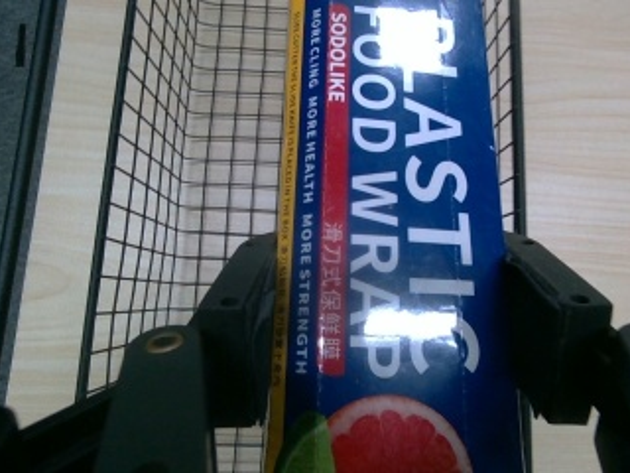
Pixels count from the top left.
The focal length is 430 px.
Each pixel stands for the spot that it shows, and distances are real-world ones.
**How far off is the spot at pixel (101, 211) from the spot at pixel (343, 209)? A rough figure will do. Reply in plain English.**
roughly 11 centimeters

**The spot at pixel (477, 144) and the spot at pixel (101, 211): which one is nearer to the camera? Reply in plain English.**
the spot at pixel (477, 144)

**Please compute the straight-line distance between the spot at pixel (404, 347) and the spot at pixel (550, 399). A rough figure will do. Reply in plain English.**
They're about 3 centimeters apart.

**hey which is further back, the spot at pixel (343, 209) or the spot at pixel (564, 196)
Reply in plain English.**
That would be the spot at pixel (564, 196).

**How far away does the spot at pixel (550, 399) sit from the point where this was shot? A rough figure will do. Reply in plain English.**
7 centimeters.

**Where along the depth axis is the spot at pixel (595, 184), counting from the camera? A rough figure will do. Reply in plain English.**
23 centimeters.

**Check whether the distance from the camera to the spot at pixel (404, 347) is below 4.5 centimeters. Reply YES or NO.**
NO

